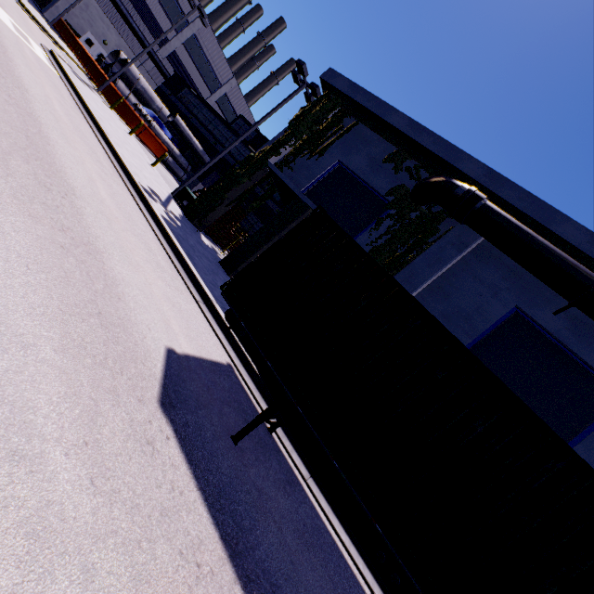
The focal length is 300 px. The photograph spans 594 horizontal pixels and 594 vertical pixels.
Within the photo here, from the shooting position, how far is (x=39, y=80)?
10.3 metres

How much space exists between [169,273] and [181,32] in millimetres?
44531

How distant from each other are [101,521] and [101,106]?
22541 millimetres

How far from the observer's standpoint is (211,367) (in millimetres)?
5941

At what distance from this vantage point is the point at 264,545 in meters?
3.66

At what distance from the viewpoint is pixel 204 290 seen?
335 inches

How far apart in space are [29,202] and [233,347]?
4.84m

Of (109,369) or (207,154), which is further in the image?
(207,154)

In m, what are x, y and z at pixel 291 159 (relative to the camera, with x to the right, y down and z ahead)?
(-0.27, -7.21, 15.54)

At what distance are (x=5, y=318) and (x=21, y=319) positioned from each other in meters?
0.15

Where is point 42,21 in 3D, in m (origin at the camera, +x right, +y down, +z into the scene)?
(-19.38, -20.93, 22.59)

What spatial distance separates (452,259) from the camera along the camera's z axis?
36.7 ft

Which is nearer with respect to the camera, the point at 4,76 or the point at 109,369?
the point at 109,369

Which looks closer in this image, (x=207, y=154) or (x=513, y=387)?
(x=513, y=387)

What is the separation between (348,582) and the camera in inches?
185

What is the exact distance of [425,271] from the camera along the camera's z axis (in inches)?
445

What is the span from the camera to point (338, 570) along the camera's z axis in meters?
4.70

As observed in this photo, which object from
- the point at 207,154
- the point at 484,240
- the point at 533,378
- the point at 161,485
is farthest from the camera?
the point at 207,154

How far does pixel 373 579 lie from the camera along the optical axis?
5348 millimetres

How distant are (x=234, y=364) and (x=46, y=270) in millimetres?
4209

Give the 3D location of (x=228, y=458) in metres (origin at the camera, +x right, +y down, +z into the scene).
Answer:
(-0.98, 2.33, 4.27)

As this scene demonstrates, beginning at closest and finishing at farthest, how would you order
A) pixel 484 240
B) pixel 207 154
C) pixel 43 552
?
pixel 43 552 < pixel 484 240 < pixel 207 154

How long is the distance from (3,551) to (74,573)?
46 cm
